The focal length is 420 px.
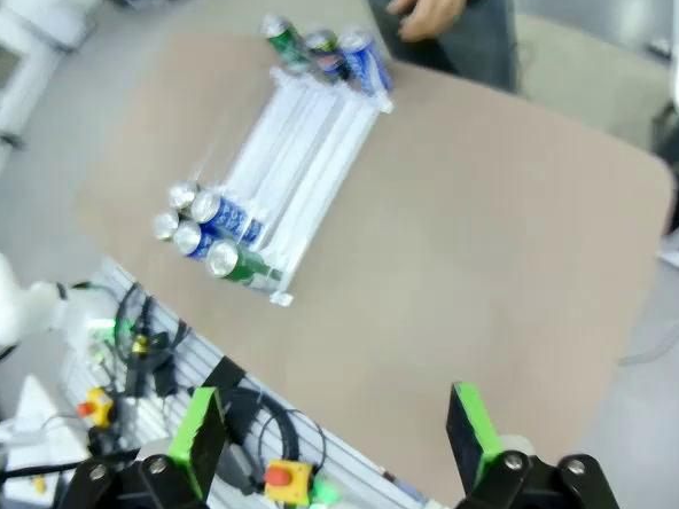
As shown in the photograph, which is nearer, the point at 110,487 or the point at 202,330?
the point at 110,487

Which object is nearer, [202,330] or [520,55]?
[202,330]

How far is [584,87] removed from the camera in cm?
141.4

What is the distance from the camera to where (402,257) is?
60.3 centimetres

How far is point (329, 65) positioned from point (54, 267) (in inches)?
103.10

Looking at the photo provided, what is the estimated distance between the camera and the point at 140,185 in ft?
2.790

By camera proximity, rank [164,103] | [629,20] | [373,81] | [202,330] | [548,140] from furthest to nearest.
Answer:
[629,20], [164,103], [202,330], [373,81], [548,140]

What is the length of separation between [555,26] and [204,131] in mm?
1628

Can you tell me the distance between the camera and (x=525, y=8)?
1.572 m

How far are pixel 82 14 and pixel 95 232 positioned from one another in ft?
12.577

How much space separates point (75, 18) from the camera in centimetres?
287.9

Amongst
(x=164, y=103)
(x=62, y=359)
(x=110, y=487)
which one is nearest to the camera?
(x=110, y=487)

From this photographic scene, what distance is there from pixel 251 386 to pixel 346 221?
39.8cm

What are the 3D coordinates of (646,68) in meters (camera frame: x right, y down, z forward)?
(1.328, -0.821, 1.328)

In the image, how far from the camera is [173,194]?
24.76 inches

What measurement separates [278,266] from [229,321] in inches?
5.20

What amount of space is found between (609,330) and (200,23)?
9.095 feet

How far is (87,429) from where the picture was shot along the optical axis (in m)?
0.955

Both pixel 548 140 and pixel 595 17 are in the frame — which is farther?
pixel 595 17

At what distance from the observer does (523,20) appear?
1565 mm

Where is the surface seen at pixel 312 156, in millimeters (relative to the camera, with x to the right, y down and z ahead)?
(-46, -165, 691)

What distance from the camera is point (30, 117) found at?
3155mm

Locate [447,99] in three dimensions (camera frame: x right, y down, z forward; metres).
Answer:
(0.176, -0.254, 0.633)
